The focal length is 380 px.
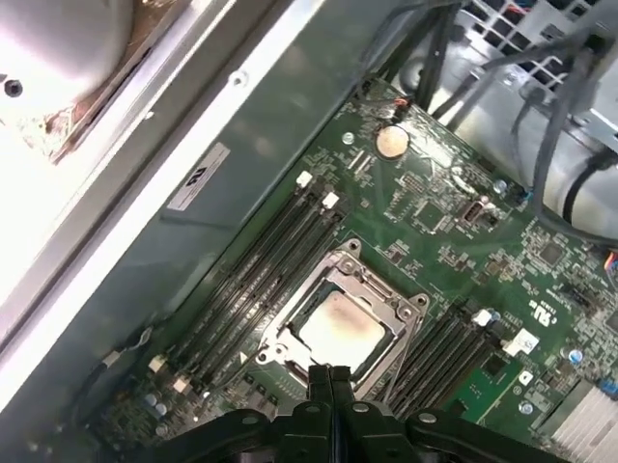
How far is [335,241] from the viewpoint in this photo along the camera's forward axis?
24.7 centimetres

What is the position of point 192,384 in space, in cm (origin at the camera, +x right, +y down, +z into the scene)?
(-7.1, 9.3, 23.9)

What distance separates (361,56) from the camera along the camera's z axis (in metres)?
0.213

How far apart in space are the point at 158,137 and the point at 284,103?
2.93 inches

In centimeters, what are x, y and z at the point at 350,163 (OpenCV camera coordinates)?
(2.8, -4.7, 24.7)

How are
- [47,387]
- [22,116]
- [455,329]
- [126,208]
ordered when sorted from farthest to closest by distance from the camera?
[22,116]
[455,329]
[47,387]
[126,208]

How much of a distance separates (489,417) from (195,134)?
24.6 cm

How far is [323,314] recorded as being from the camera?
0.783 feet

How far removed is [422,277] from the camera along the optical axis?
0.800 feet

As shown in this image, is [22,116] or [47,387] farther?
[22,116]

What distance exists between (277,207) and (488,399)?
0.547 ft

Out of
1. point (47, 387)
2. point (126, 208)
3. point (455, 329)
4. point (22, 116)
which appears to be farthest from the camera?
point (22, 116)

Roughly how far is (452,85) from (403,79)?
0.111ft

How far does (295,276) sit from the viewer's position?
0.812 ft

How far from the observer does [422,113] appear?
24.5 centimetres

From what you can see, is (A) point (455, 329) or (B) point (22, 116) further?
(B) point (22, 116)

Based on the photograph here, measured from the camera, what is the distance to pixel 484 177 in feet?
0.795

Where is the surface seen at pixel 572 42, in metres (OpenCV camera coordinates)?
(0.139, -0.101, 0.199)

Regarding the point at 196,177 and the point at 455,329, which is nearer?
the point at 196,177

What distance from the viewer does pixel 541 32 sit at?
213mm

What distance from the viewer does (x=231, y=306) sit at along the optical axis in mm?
250

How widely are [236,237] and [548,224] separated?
195mm

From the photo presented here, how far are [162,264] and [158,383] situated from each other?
0.119 meters
